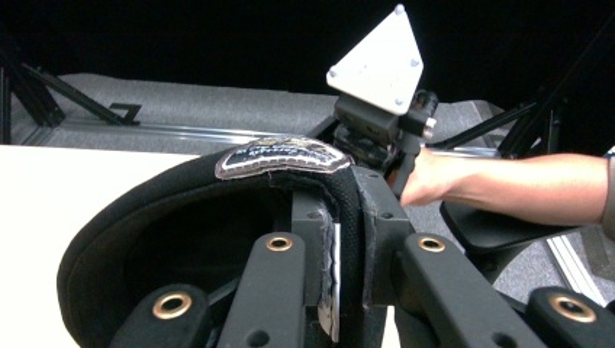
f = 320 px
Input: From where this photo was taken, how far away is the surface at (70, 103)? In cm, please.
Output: 160.9 cm from the camera.
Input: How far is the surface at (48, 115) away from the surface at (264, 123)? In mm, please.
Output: Looks like 1012 mm.
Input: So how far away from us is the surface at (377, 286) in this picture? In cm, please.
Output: It's about 8.1 cm away.
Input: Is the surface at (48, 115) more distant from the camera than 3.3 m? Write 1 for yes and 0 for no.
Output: 0
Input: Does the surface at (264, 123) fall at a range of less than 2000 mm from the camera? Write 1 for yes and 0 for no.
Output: 1
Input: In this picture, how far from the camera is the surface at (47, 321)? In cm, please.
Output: Its depth is about 29.8 cm.
